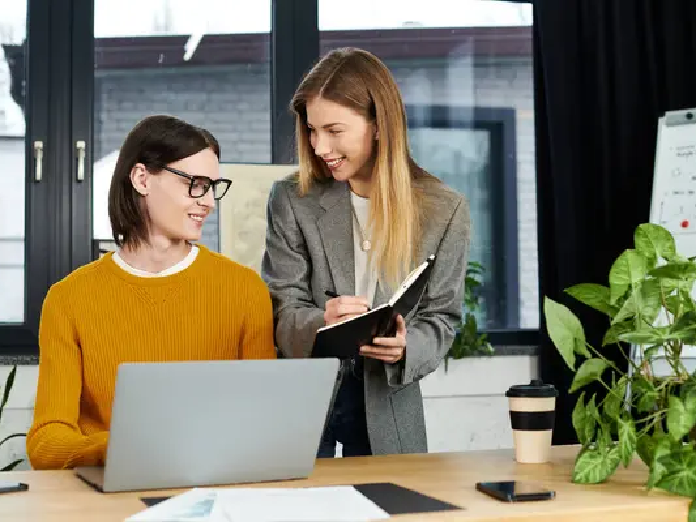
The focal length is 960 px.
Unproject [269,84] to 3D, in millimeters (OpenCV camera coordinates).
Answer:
(-313, -707, 3838)

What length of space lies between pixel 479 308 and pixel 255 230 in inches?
51.7

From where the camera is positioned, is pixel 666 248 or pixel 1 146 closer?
pixel 666 248

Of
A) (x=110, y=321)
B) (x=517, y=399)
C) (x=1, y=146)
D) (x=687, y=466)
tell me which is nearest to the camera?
(x=687, y=466)

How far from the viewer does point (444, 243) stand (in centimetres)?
211

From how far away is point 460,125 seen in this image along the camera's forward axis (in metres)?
4.05

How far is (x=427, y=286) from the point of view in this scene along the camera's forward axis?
209 centimetres

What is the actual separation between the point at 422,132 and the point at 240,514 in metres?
3.03

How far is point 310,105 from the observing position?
2.13 m

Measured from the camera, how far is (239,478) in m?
1.36

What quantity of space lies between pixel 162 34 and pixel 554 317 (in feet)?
8.82

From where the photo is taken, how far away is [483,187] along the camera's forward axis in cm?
407

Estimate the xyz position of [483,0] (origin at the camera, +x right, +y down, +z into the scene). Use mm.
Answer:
(580, -1113, 4094)

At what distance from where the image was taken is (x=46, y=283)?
3487 millimetres

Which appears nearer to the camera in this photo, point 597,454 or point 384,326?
point 597,454

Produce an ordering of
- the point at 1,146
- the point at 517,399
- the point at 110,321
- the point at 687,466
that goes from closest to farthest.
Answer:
the point at 687,466, the point at 517,399, the point at 110,321, the point at 1,146

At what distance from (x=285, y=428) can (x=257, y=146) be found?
256 centimetres

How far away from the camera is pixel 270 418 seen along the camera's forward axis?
1.30 meters

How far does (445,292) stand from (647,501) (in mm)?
884

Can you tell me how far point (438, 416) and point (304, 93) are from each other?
6.33 feet

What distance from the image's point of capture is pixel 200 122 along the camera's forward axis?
3.78 meters

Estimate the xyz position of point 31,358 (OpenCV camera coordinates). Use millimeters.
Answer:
(-1095, 337, 3343)

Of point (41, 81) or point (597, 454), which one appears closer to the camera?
point (597, 454)
